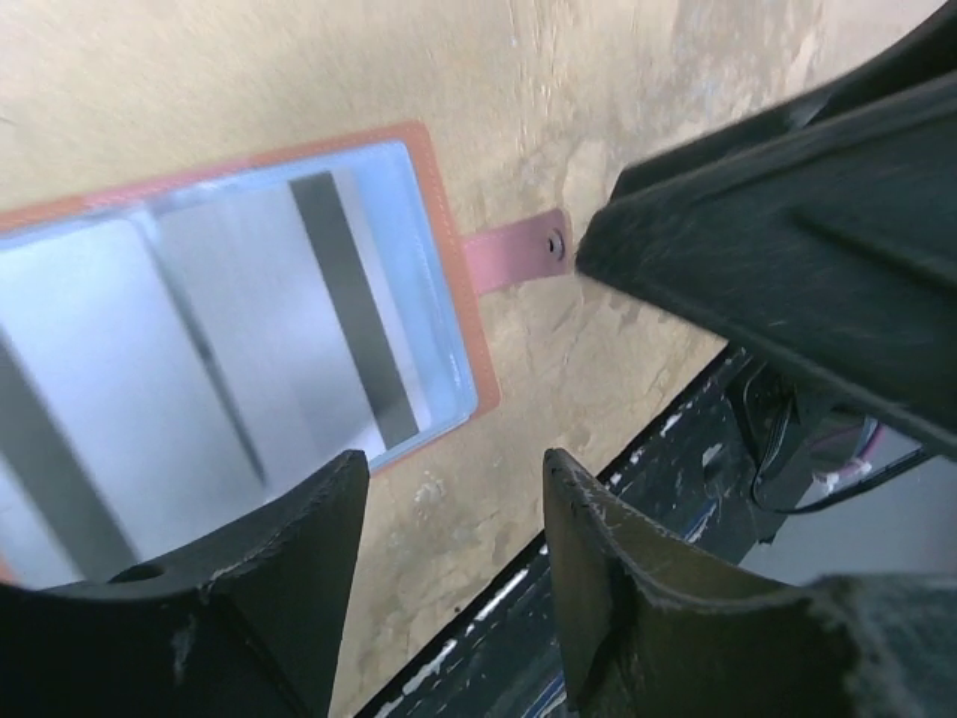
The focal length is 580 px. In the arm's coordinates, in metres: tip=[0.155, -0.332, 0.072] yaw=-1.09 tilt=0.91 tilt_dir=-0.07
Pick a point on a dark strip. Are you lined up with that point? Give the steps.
Dark strip: at (317, 198)
Where the gripper would land if lowered straight down: (370, 427)
Error right in the image ≈ -0.017 m
Error up in the image ≈ 0.071 m
Image right, in the arm's axes = (cos(yaw), sin(yaw)) = (cos(-1.09), sin(-1.09)) = (0.462, -0.887)
Image up, in the arm's axes = (-sin(yaw), cos(yaw)) = (0.887, 0.462)
Move = error right × image right + error up × image up = -0.017 × (0.462, -0.887) + 0.071 × (0.887, 0.462) = (0.055, 0.048) m
Goal = tip + move = (0.155, -0.332) + (0.055, 0.048) = (0.210, -0.284) m
Length of the move = √(0.055² + 0.048²) = 0.073 m
Lined up (within 0.02 m)? 0.073 ≥ 0.02, so no
